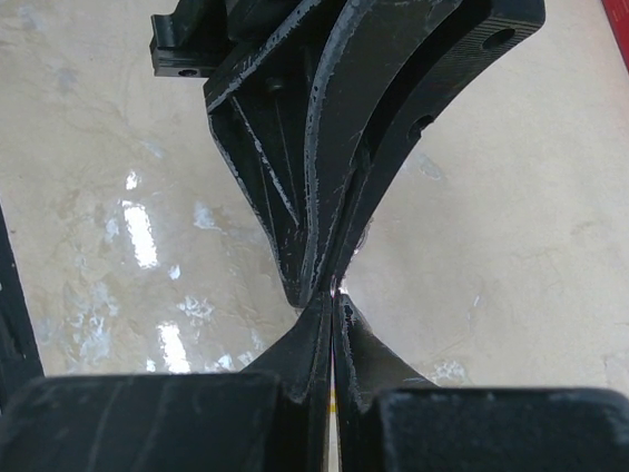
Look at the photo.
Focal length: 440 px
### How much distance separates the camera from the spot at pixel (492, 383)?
33.2 centimeters

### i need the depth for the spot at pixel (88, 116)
35.9 centimeters

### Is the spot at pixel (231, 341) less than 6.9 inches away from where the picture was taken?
no

